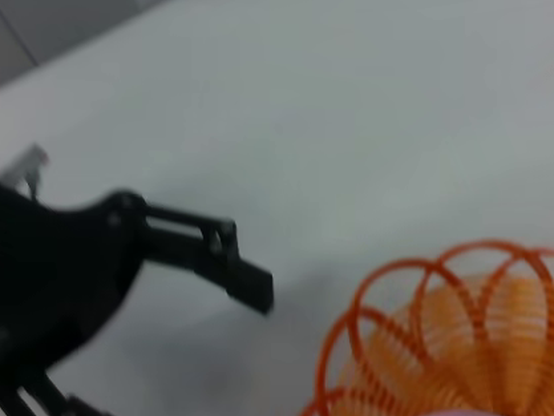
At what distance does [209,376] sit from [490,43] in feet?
0.796

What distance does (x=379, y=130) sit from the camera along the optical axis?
43.3 cm

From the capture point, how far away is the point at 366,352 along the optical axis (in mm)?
289

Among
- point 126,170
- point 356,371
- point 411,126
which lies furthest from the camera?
point 126,170

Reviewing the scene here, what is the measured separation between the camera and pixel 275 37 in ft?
1.814

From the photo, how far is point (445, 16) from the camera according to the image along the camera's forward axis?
19.17 inches

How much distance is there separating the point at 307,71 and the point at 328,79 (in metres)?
0.022

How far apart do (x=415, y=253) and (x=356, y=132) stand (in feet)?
0.336

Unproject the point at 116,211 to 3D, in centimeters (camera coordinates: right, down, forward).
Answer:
(-6.2, 0.1, 30.9)

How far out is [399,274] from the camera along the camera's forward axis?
0.354 m

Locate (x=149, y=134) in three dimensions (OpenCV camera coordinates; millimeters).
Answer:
(-84, -48, 526)

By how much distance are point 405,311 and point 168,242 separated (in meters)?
0.094

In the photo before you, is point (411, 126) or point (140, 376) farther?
point (411, 126)

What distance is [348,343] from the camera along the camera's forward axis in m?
0.328

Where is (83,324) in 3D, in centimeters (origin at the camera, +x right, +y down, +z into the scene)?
(-6.8, 4.1, 28.4)

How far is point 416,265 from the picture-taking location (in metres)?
0.329

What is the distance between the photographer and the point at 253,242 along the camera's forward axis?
1.339 feet

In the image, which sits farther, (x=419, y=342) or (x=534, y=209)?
(x=534, y=209)

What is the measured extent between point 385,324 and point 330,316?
0.062m

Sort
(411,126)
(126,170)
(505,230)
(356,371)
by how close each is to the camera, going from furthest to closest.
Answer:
(126,170) → (411,126) → (505,230) → (356,371)

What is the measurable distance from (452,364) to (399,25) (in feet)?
0.884

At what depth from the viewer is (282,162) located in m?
0.446

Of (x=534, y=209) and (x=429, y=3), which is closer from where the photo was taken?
(x=534, y=209)
